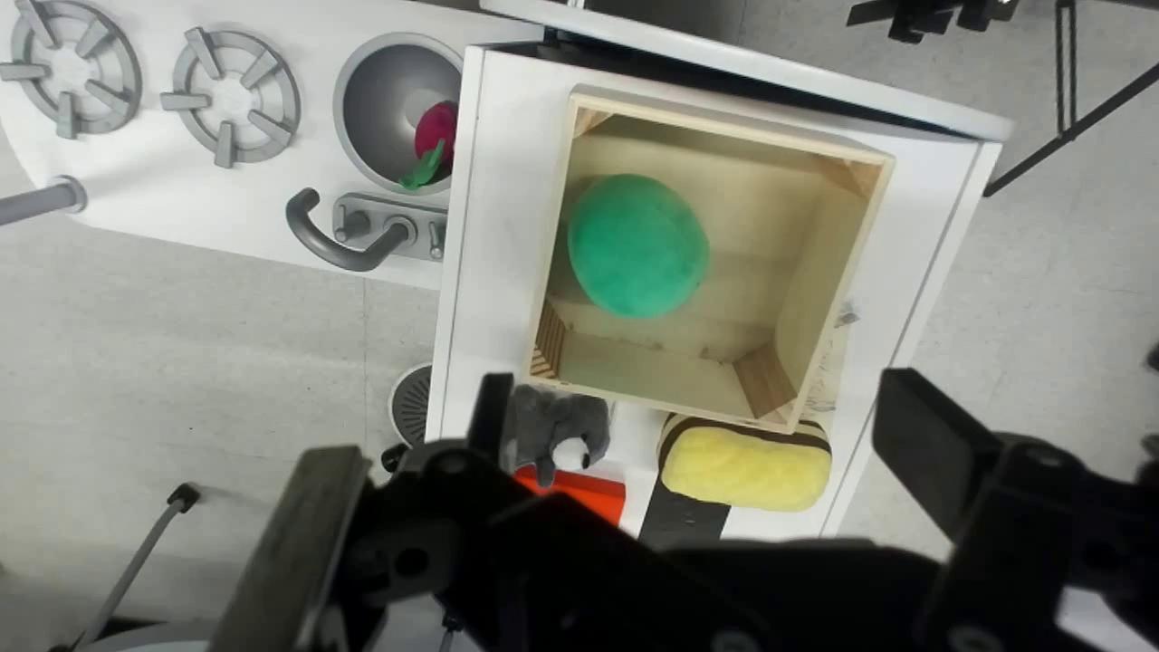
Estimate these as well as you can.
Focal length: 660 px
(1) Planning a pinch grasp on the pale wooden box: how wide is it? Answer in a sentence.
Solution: I'd say 145 millimetres.
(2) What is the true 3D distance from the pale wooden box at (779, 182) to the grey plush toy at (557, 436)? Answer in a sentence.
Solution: My estimate is 175 millimetres.
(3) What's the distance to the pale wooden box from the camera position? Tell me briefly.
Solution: 324 millimetres or so.
